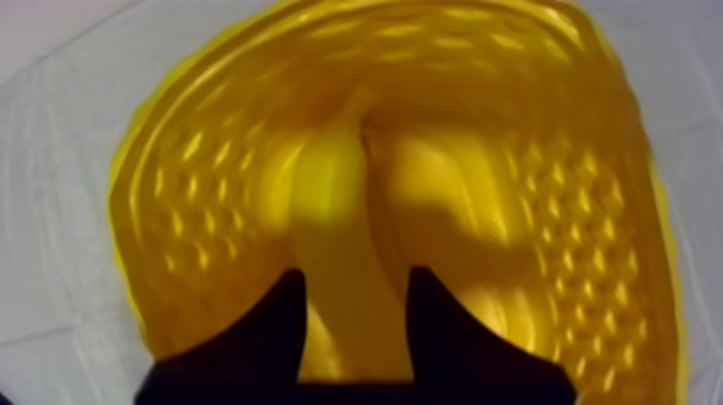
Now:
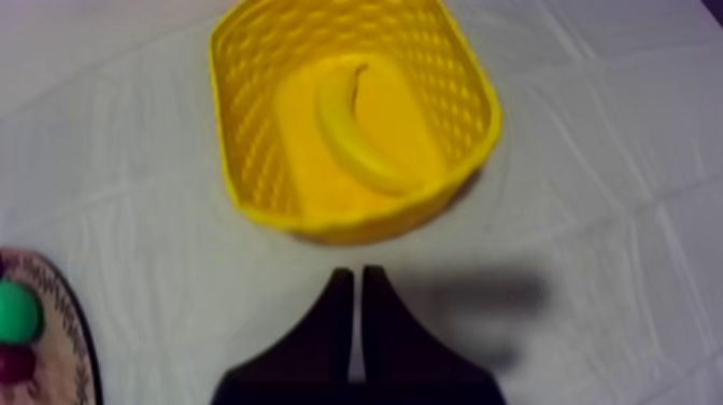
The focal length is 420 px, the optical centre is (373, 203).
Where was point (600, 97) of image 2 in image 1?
out of view
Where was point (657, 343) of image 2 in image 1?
out of view
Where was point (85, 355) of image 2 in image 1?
out of view
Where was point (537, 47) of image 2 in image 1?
[673, 98]
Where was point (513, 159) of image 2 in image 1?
hidden
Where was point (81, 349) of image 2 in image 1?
out of view
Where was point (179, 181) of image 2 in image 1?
[135, 331]
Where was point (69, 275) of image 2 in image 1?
out of view
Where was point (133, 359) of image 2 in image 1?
out of view
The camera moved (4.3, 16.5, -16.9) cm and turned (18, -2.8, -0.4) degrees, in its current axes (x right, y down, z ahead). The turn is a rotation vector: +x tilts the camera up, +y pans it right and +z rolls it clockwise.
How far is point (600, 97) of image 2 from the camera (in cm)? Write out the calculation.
Same point in image 1: out of view, so can't triangulate
Depth ~ 37.0 cm
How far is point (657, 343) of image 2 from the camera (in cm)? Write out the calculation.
Same point in image 1: out of view, so can't triangulate
Depth ~ 28.5 cm
